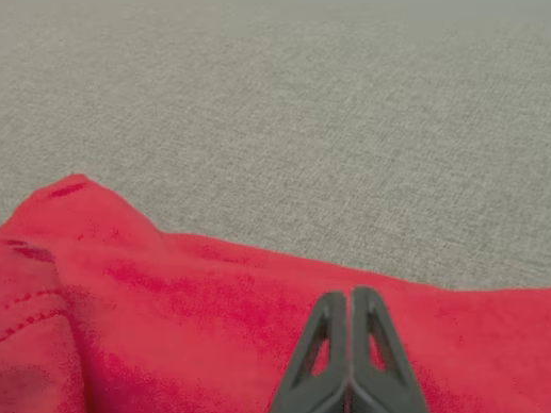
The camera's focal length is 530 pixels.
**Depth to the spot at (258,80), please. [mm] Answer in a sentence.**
The estimated depth of the spot at (258,80) from the camera is 295 mm.

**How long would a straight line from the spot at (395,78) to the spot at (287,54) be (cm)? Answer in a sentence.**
Measured point to point, the spot at (395,78) and the spot at (287,54) are 7.2 cm apart.

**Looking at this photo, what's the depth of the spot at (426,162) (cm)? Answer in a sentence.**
The spot at (426,162) has a depth from the camera of 21.8 cm.

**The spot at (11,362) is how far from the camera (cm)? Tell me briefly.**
The depth of the spot at (11,362) is 11.3 cm.

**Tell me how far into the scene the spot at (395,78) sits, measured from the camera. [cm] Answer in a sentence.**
Measured from the camera, the spot at (395,78) is 27.4 cm away.

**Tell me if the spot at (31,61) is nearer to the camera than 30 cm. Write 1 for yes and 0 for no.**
0

